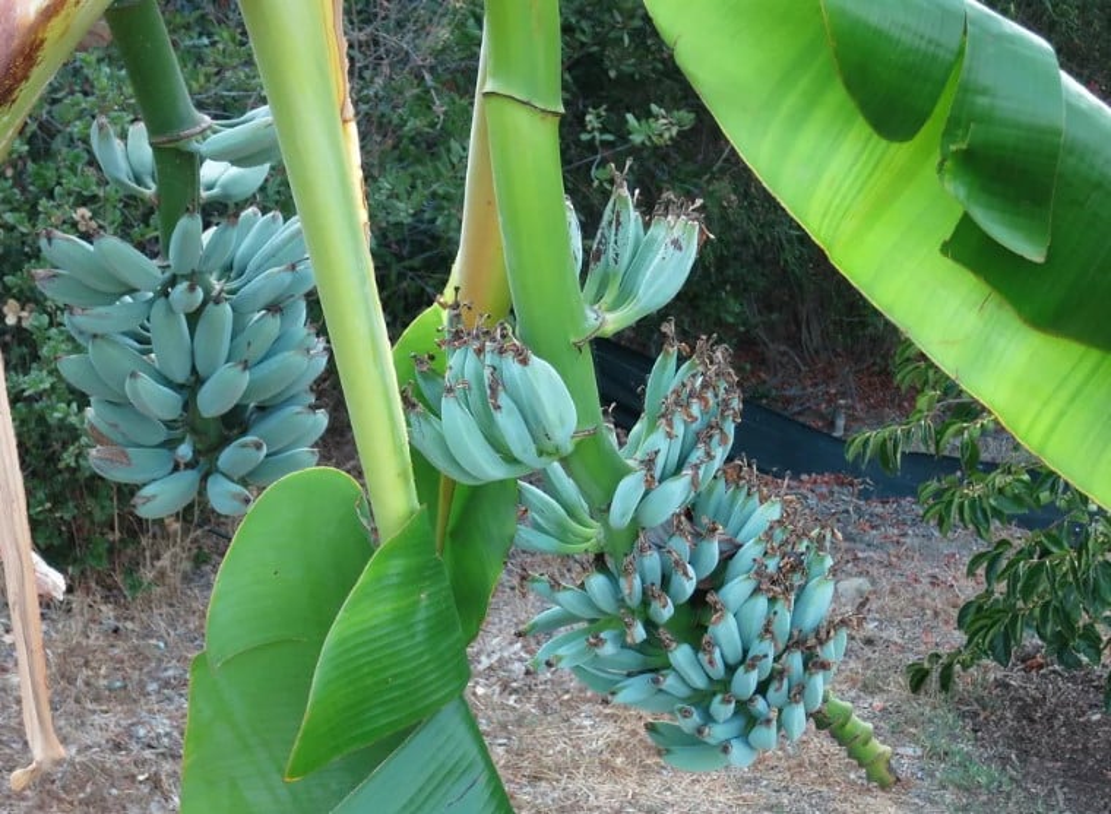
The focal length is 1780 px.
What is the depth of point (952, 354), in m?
1.86
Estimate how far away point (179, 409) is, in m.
2.62
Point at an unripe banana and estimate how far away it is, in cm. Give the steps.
Pixel: (613, 243)
Edge pixels: (594, 304), (623, 177)
Size in pixels = √((623 − 594)² + (304 − 177)²) = 130 px
Actual size ≈ 14.2 cm
Depth = focal length × actual size / size in pixels = 1780 × 14.2 / 130 = 194.4 cm
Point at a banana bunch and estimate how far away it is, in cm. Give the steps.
Pixel: (705, 629)
Edge pixels: (524, 632), (842, 623)
Size in pixels = √((842 − 524)² + (632 − 623)²) = 318 px
Actual size ≈ 34.8 cm
Depth = focal length × actual size / size in pixels = 1780 × 34.8 / 318 = 194.8 cm
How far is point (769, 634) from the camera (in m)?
1.92
